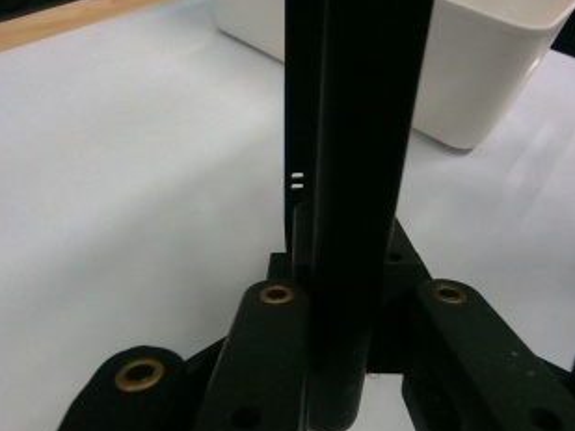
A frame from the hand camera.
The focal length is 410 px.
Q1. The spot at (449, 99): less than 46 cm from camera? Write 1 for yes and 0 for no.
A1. 1

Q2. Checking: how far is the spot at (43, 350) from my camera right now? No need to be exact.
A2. 18 cm

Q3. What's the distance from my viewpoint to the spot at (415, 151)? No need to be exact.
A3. 28 cm

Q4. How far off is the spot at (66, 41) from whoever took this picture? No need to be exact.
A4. 35 cm

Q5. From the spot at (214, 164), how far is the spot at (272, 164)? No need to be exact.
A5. 4 cm

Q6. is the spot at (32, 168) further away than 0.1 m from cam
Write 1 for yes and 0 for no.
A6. 1

